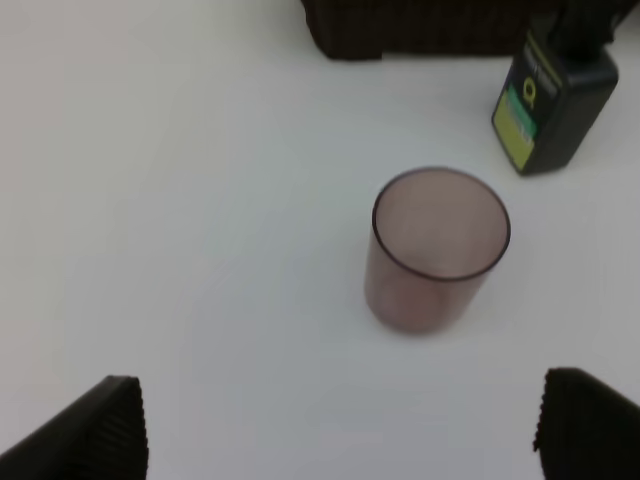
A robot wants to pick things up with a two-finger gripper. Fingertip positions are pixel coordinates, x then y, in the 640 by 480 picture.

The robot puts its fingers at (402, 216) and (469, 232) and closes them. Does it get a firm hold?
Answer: No

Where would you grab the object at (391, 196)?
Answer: [[351, 217], [516, 272]]

